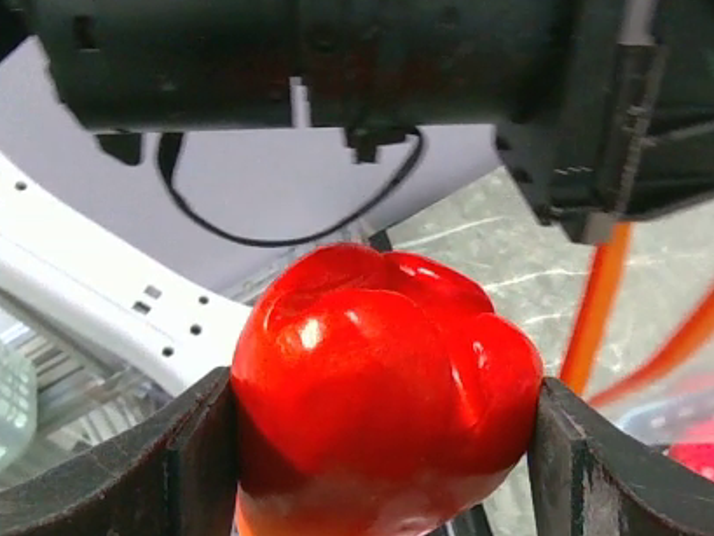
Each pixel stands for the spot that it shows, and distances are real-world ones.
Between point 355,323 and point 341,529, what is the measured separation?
0.135 feet

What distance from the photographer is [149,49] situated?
0.140 meters

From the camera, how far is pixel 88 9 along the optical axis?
0.135 m

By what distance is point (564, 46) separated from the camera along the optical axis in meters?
0.144

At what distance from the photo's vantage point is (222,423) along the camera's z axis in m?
0.127

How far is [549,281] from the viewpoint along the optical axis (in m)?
0.521

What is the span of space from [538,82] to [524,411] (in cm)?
7.3

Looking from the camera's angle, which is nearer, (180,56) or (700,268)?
(180,56)

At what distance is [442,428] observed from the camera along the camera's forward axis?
0.118 m

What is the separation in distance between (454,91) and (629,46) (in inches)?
1.48

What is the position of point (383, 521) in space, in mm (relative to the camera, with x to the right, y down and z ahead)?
(5, 48, 127)

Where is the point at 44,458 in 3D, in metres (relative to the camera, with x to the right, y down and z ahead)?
(-0.329, 0.202, 0.743)

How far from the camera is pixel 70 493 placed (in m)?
0.084

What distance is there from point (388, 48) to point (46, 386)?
0.740 m

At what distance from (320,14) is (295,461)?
8.5 cm

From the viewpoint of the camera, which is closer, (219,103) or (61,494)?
(61,494)

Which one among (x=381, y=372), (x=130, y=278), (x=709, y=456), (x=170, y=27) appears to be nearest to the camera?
(x=381, y=372)

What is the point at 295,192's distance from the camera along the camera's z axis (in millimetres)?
676

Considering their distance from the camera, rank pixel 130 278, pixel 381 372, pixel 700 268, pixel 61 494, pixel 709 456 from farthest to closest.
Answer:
pixel 700 268 → pixel 130 278 → pixel 709 456 → pixel 381 372 → pixel 61 494

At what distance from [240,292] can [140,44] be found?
58.5 centimetres

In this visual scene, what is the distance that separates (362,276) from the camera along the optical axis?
0.448ft

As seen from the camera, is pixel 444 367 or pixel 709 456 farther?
pixel 709 456

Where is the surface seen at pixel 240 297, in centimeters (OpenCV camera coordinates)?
(-11.7, 3.1, 71.0)
